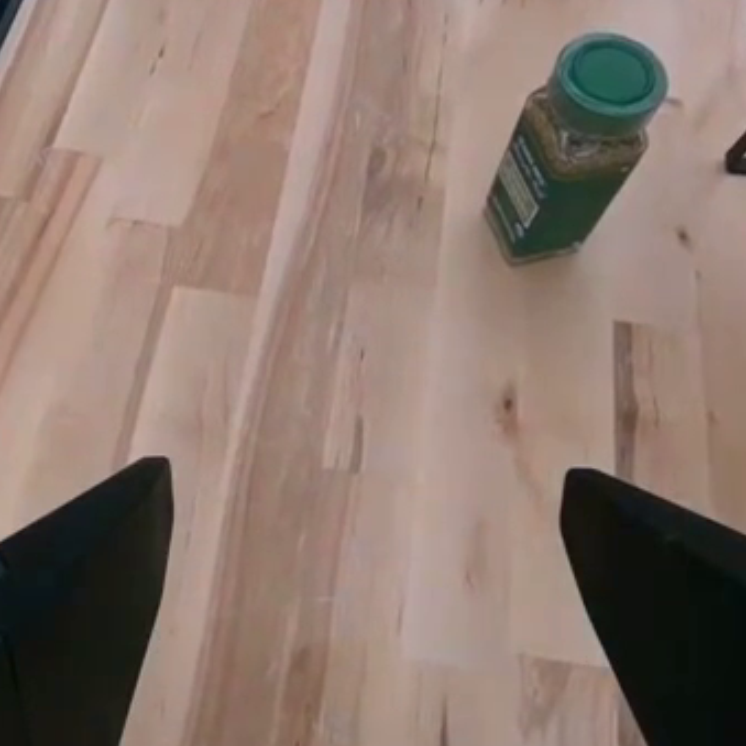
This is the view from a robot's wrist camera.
Q1. Once the photo is flipped top to bottom, which side of the frame holds the green-lidded jar, right or left?
A1. right

Q2. As a diptych made by cutting this image in two, which panel omits the green-lidded jar, left or right?
A2. left

